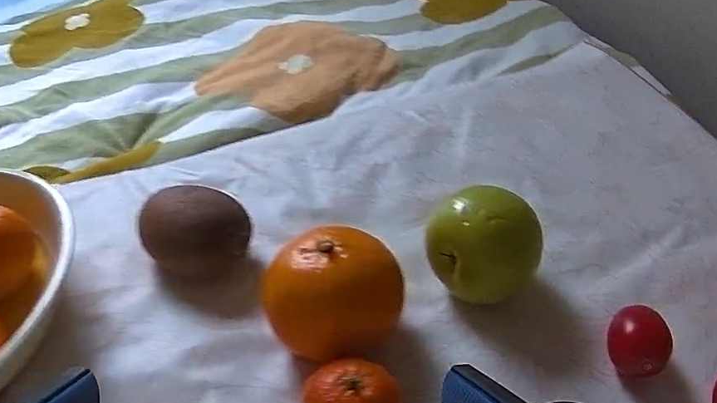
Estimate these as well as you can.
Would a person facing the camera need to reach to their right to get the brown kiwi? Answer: yes
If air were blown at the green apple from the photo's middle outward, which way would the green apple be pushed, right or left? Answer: right
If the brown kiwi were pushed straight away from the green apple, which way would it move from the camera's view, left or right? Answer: left
